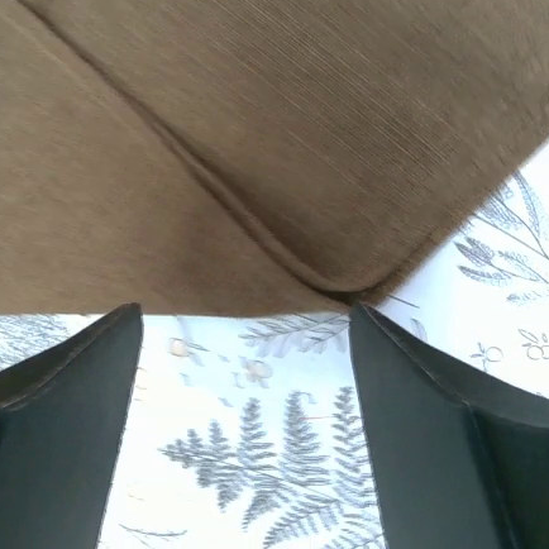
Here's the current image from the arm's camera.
the brown cloth napkin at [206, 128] L/R of the fingertips - Left.
the brown cloth napkin camera range - 0.169 m.
